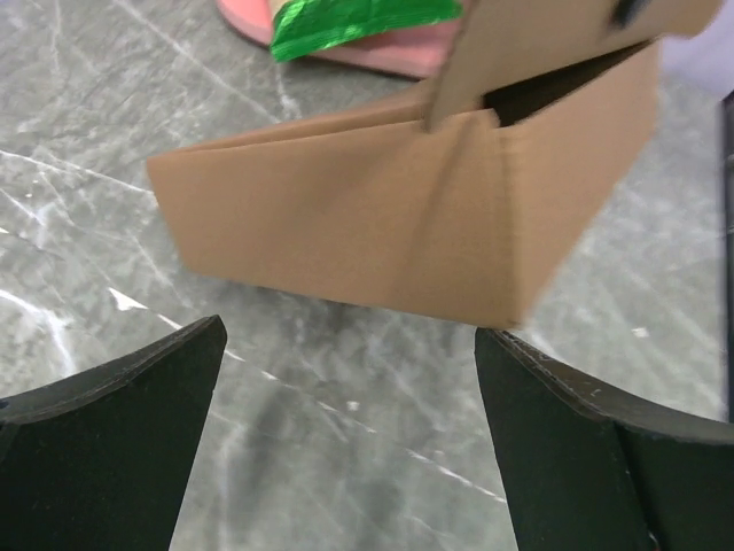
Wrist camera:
Query: Relative to the cardboard at 437,200, tell me if the green packet at 306,25 is right or left in the image. Answer in JSON.
Result: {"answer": "left"}
Query: Should the green packet at 306,25 go down or up in the frame in order to reach the cardboard at 437,200? Answer in JSON.
Result: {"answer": "down"}
Query: In comparison to the cardboard at 437,200, how is the green packet at 306,25 placed relative to the camera: farther or closer? Answer in JSON.
Result: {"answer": "farther"}
